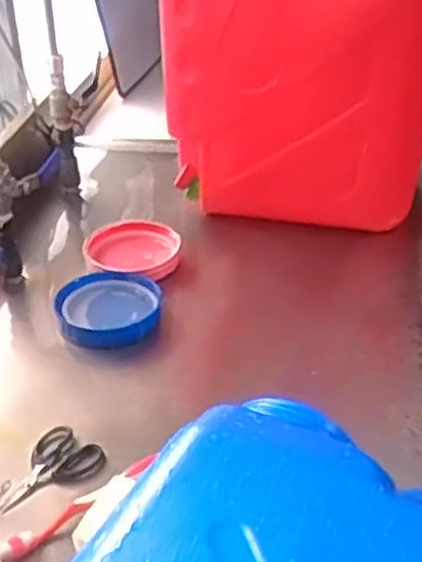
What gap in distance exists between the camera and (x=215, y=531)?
0.435m

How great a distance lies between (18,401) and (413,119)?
0.584 metres

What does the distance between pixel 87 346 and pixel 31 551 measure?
0.279 metres

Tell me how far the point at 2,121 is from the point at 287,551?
954 millimetres

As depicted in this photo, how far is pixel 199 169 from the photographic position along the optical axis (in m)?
1.062

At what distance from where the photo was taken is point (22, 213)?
130.5 cm

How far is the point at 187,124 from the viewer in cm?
102.1

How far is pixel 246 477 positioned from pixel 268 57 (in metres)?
0.600

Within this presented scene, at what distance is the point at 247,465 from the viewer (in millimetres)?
476

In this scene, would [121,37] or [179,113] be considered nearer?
[179,113]

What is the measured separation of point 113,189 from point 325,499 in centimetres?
90.5

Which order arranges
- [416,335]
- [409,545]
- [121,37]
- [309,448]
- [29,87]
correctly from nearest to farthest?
[409,545]
[309,448]
[416,335]
[29,87]
[121,37]

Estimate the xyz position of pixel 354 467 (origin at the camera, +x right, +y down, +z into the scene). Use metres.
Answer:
(0.089, 0.116, 0.483)

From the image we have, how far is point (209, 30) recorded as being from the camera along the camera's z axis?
93.9cm

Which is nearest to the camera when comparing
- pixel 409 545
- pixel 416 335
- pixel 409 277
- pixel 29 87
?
pixel 409 545

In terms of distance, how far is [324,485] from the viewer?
18.28 inches

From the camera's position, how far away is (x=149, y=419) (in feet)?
2.525

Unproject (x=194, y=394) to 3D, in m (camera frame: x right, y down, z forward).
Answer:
(-0.018, 0.118, 0.810)

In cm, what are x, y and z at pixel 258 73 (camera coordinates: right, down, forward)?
(5.3, -23.7, 95.3)

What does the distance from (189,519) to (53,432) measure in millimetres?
329

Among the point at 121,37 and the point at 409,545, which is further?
the point at 121,37

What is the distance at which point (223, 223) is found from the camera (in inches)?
42.84

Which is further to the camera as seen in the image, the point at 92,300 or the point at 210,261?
the point at 210,261
